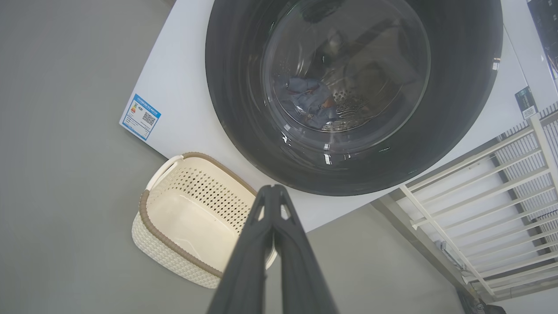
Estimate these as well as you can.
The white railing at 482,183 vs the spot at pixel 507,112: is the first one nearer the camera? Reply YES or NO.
NO.
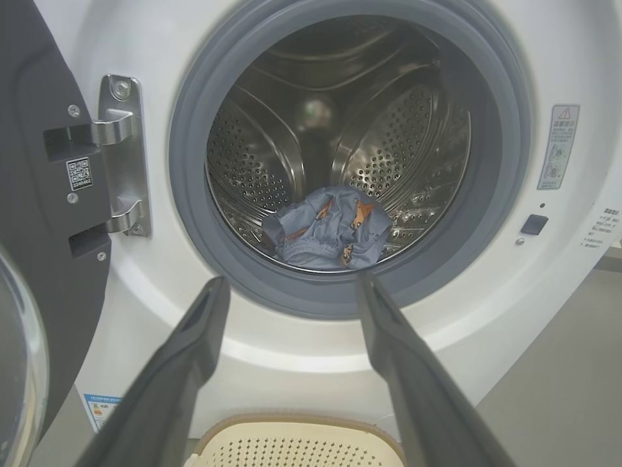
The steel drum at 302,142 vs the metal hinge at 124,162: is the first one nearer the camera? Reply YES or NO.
NO.
